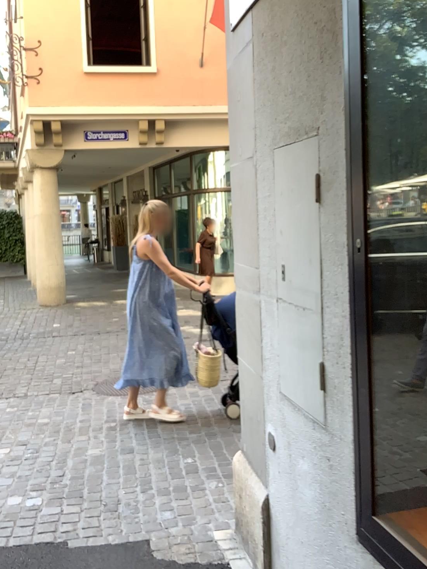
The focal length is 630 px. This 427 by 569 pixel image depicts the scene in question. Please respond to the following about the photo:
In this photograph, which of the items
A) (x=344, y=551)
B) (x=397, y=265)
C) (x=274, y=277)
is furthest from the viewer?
(x=274, y=277)

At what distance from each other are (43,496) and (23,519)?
0.27 metres

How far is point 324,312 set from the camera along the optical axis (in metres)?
1.91

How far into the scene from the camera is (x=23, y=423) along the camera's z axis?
4.83 m

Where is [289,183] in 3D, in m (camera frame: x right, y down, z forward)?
(0.26, -0.34, 2.13)

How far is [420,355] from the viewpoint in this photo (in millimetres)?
1743

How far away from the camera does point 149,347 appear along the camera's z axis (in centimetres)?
479

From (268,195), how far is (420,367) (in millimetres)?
895

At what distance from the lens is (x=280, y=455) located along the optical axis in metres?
2.40

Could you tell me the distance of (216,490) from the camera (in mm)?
3586

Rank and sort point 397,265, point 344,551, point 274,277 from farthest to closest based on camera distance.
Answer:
point 274,277 → point 344,551 → point 397,265

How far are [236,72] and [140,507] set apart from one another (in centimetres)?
226

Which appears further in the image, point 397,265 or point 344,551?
point 344,551

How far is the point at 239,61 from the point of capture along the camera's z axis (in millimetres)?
2567

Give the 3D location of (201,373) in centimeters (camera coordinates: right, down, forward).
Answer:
(-10, 70, 495)

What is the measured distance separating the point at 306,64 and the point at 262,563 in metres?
1.93

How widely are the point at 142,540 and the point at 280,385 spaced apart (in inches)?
48.1

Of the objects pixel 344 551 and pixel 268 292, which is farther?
pixel 268 292

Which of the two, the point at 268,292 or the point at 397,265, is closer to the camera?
the point at 397,265

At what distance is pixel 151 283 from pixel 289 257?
2.64 metres

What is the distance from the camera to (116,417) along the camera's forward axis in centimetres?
498

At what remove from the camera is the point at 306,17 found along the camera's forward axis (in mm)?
1869

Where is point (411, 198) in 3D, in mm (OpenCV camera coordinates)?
(533, -232, 1695)
